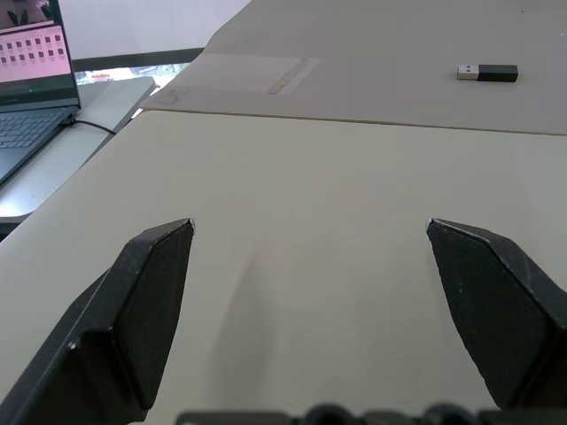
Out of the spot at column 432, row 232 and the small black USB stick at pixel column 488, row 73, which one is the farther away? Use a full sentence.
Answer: From the camera's viewpoint, the farther of the spot at column 432, row 232 and the small black USB stick at pixel column 488, row 73 is the small black USB stick at pixel column 488, row 73.
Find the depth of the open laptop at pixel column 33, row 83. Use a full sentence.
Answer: The camera sees the open laptop at pixel column 33, row 83 at a depth of 655 mm.
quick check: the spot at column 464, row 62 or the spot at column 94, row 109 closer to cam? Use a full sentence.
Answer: Between the spot at column 464, row 62 and the spot at column 94, row 109, the one that comes first in depth is the spot at column 464, row 62.
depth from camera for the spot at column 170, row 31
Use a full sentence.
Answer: The spot at column 170, row 31 sits 778 mm from the camera.
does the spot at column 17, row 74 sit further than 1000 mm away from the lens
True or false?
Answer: False.
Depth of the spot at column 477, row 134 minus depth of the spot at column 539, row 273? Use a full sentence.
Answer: Subtracting the depth of the spot at column 539, row 273 from that of the spot at column 477, row 134 gives 132 mm.
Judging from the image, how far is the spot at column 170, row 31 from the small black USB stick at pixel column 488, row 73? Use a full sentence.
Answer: From the spot at column 170, row 31 to the small black USB stick at pixel column 488, row 73 it is 735 mm.
